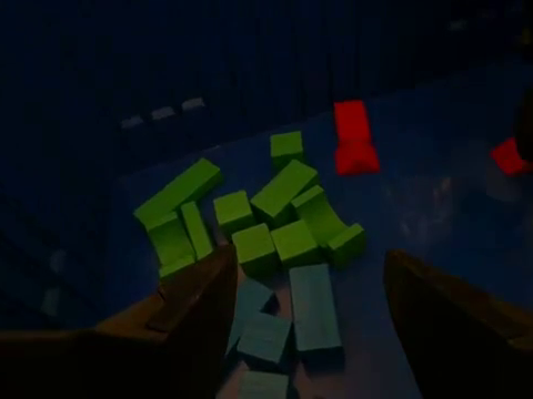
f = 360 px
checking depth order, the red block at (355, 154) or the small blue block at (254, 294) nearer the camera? small blue block
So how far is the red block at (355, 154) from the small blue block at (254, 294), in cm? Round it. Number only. 17
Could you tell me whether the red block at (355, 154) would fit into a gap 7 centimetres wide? yes
